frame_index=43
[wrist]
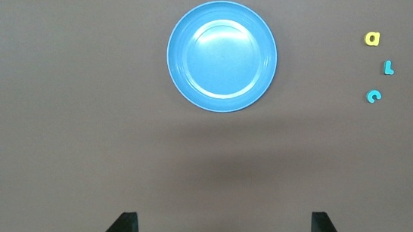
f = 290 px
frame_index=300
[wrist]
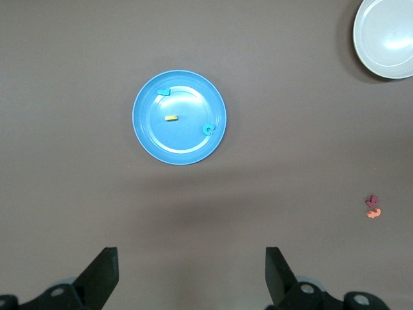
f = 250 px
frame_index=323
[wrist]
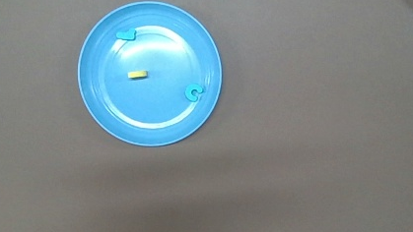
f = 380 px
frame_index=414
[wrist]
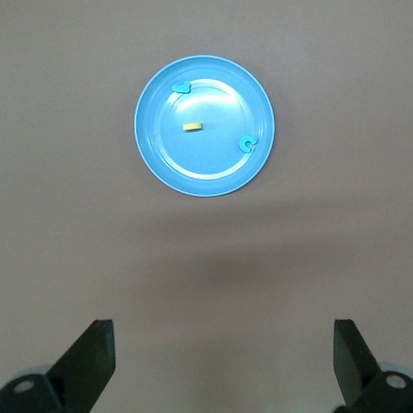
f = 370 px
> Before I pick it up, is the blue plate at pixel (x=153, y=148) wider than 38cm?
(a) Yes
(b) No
(b)
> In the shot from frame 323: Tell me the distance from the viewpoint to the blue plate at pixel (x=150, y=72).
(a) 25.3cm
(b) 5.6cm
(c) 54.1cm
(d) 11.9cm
(c)
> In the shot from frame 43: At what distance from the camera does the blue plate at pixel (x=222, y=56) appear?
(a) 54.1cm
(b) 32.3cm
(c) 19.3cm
(a)
